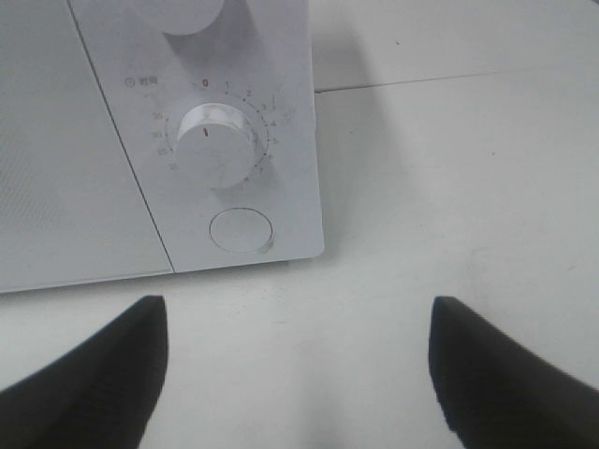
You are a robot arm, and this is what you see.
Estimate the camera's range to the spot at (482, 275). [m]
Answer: Roughly 0.280m.
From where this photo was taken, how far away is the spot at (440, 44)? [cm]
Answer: Roughly 55.0cm.
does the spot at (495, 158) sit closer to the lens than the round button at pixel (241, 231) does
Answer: No.
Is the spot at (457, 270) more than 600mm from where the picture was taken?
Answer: No.
